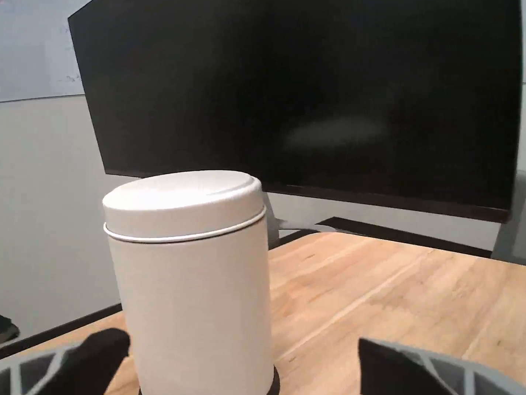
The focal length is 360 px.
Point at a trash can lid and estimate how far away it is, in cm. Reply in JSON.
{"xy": [174, 207], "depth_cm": 29.6}
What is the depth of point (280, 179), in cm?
48.8
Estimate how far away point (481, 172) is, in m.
0.313
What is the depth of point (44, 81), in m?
1.535
